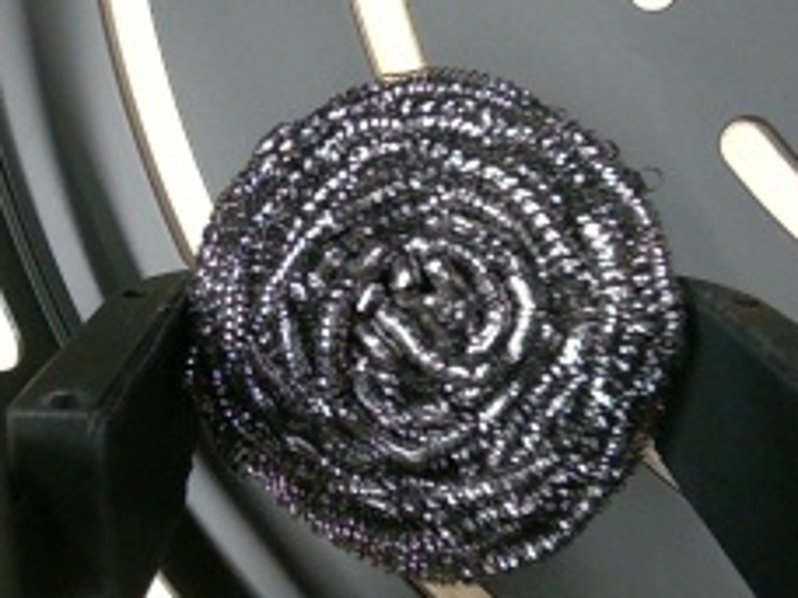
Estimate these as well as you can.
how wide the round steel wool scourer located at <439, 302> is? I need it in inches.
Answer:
~1.9 inches
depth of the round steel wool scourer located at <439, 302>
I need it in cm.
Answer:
~7.1 centimeters
